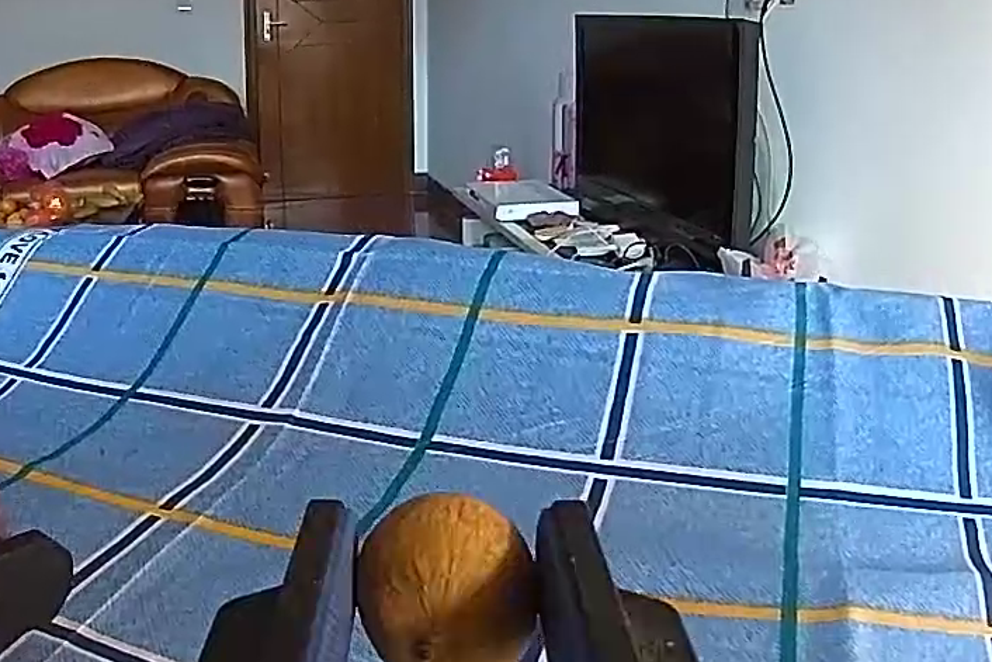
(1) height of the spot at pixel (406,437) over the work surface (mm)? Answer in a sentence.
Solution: Its height is 0 millimetres.
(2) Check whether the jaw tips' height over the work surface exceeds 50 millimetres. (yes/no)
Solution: Yes
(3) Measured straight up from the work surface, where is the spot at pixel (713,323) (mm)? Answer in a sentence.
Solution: It's 41 millimetres up.
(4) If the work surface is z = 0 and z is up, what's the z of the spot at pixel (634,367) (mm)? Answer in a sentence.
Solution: It's 25 millimetres up.
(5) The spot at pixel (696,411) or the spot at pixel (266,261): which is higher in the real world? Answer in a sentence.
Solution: It's the spot at pixel (266,261).
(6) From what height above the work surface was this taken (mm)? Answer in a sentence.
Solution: The camera is at 185 millimetres.
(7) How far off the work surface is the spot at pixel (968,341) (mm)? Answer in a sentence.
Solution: Its height is 44 millimetres.
